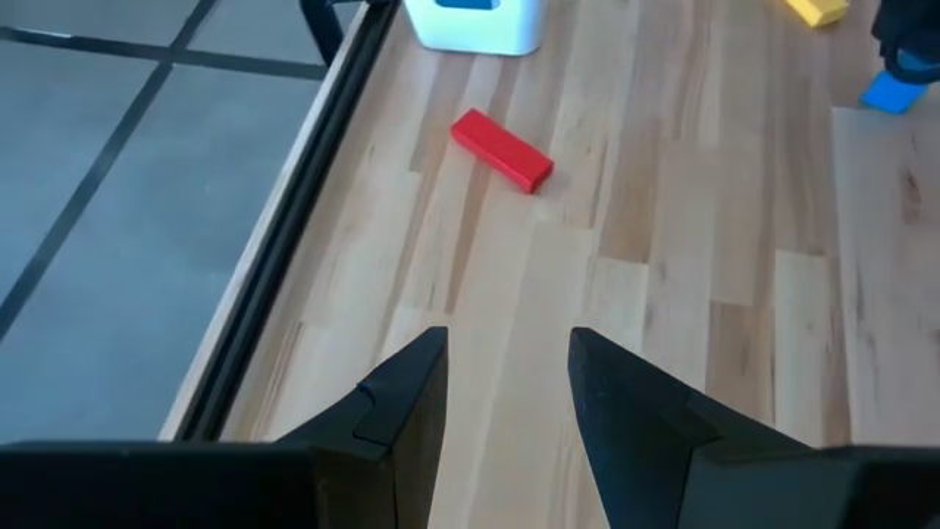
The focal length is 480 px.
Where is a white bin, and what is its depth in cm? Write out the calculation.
Pixel: (497, 30)
Edges: (413, 27), (542, 27)
Span in the image = 542 - 413 = 129 px
Physical span ≈ 12.1 cm
Depth = focal length · physical span / span in the image = 480 · 12.1 / 129 = 45.0 cm
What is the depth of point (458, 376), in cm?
33.5
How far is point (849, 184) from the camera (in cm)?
36.5
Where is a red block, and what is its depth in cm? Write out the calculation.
Pixel: (478, 132)
Edges: (490, 164), (512, 134)
Span in the image = √((512 - 490)² + (164 - 134)²) = 37 px
Physical span ≈ 3.2 cm
Depth = focal length · physical span / span in the image = 480 · 3.2 / 37 = 41.5 cm
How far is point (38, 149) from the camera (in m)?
1.669
